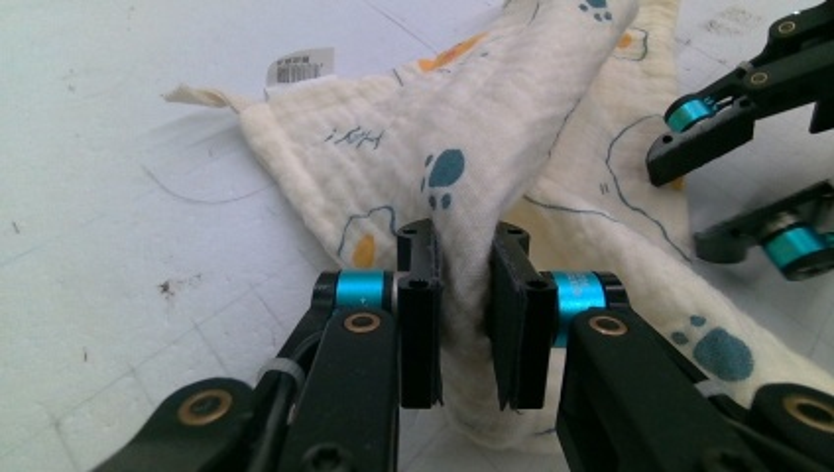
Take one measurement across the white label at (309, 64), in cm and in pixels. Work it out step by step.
Actual span ≈ 3.5 cm
Edges: (267, 79), (334, 56)
Apparent span = √((334 − 267)² + (79 − 56)²) = 71 px
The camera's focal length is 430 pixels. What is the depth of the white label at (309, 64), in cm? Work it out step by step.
Depth = focal length × actual span / apparent span = 430 × 3.5 / 71 = 21.2 cm
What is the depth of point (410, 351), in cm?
7.9
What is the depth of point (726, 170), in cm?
19.7
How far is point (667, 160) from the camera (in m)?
0.174
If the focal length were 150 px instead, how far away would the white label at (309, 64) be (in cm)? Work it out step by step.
Depth = focal length × actual span / apparent span = 150 × 3.5 / 71 = 7.4 cm
